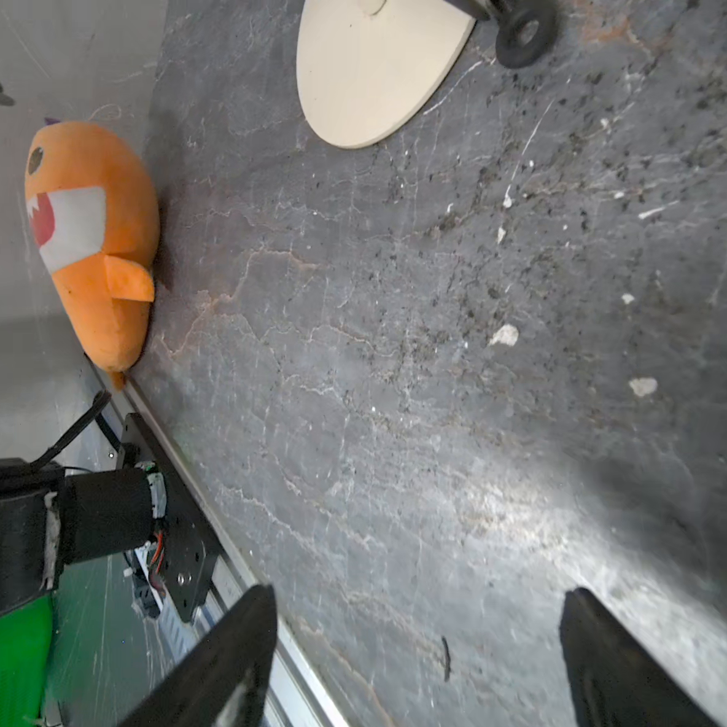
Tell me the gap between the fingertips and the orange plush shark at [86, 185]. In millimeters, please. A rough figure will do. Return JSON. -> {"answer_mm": 399}
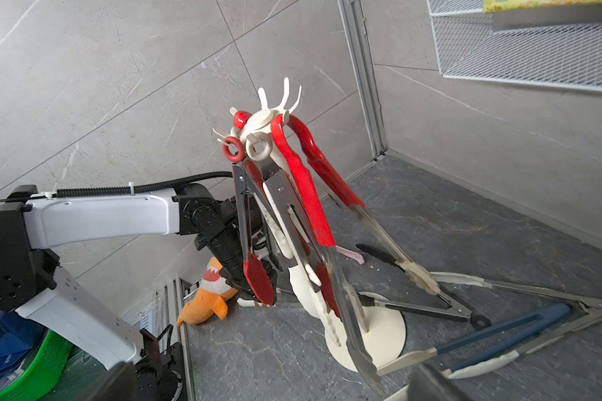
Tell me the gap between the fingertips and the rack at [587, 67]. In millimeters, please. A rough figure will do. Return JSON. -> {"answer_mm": 425}
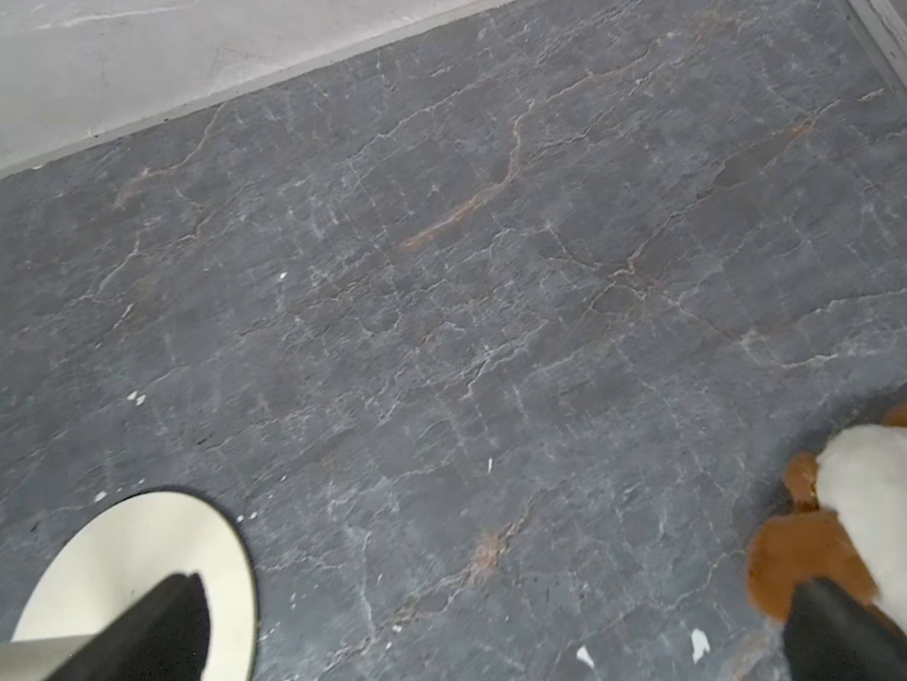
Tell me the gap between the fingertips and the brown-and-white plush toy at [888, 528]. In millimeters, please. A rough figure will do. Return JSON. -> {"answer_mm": 194}
